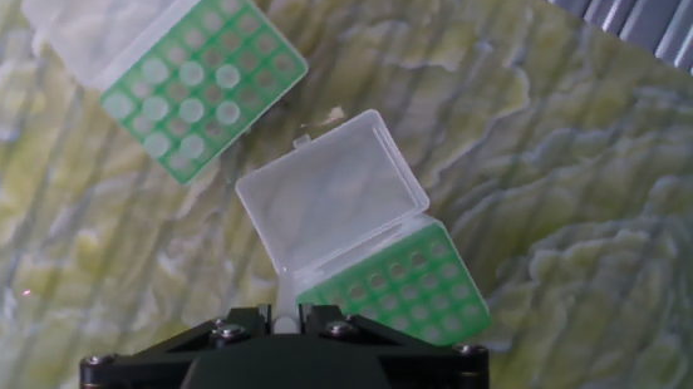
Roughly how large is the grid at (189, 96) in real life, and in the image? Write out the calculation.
Actual span ≈ 12.0 cm
Edges: (141, 144), (268, 21)
Span in the image = √((268 − 141)² + (144 − 21)²) = 177 px
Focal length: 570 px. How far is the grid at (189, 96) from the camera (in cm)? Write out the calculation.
Depth = focal length × actual span ÷ span in the image = 570 × 12.0 ÷ 177 = 38.6 cm
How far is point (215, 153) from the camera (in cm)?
39.4
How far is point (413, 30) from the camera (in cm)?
52.2
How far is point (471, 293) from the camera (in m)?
0.415
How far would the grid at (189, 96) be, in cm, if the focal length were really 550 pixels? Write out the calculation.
Depth = focal length × actual span ÷ span in the image = 550 × 12.0 ÷ 177 = 37.3 cm
